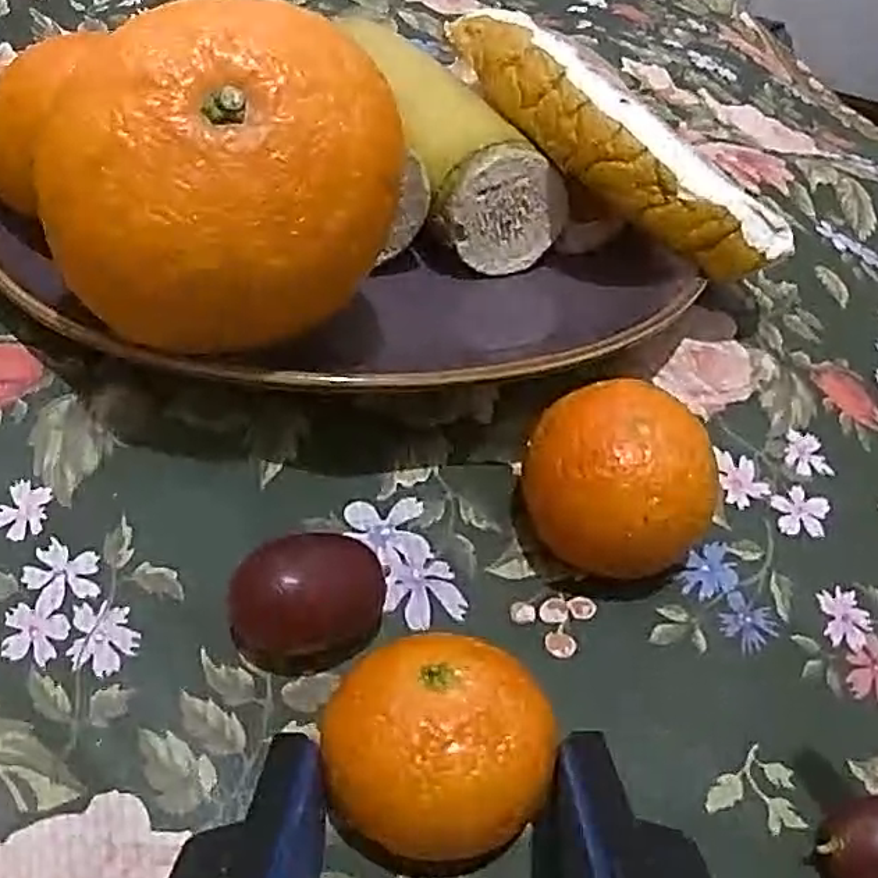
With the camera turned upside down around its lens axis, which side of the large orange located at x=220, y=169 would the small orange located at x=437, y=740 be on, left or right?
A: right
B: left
B
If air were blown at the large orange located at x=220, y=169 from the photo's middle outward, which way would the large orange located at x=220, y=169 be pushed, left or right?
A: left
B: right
A
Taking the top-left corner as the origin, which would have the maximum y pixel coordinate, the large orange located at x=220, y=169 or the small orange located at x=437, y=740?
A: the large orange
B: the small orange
B
